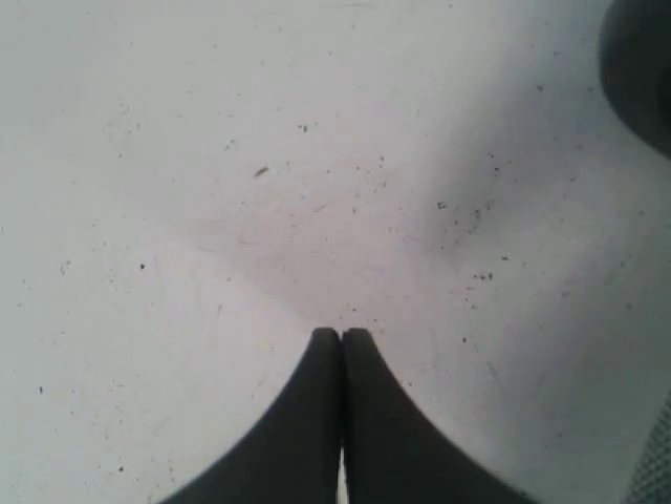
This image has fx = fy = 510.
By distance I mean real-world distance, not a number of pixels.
straight-line distance pixel 55,428 to pixel 402,316: 0.115 m
closest to lens, pixel 63,485 or pixel 599,438: Pixel 599,438
pixel 55,428 distance to camera: 0.163 m
line length pixel 303,307 to pixel 253,332: 0.017 m
estimated depth of pixel 107,27: 0.163 m
pixel 303,307 depth estimate: 0.144 m
